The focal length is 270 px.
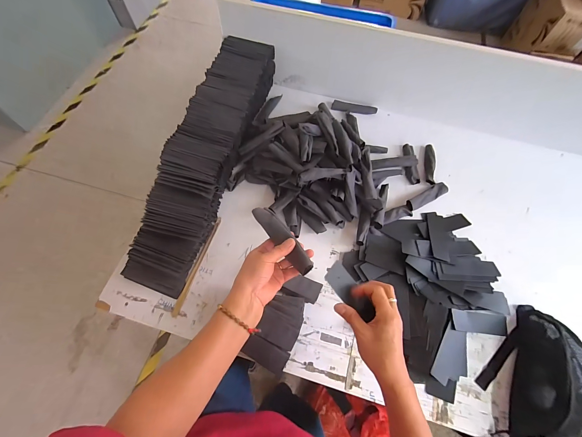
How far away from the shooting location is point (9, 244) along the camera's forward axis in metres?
1.565

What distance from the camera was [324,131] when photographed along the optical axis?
2.380 ft

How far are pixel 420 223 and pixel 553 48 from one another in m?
2.196

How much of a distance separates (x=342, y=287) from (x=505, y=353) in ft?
1.691

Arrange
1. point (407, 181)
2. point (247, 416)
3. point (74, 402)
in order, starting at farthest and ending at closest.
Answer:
point (74, 402), point (407, 181), point (247, 416)

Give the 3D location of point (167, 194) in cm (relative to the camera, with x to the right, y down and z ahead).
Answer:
(-31.1, -6.0, 67.0)

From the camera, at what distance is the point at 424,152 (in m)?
0.862

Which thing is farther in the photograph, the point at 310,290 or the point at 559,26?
the point at 559,26

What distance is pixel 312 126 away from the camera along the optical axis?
70.6cm

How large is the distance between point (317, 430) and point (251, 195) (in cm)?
65.0

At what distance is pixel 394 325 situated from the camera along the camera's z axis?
0.378 meters

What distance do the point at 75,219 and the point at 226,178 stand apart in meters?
1.464

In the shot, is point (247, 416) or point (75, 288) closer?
point (247, 416)

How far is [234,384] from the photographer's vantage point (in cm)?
57.0

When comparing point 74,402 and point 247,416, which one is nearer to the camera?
point 247,416

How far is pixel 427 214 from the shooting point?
30.52 inches

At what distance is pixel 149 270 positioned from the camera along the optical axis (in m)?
0.674

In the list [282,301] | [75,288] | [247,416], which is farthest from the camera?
[75,288]

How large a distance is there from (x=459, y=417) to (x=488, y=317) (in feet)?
0.773

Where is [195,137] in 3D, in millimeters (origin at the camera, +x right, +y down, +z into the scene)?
(-255, -215, 708)

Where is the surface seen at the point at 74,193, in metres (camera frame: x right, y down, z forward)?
(-1.369, -0.160, 1.681)

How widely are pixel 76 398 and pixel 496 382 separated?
165.7 centimetres

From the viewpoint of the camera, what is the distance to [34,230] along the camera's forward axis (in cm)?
161.2
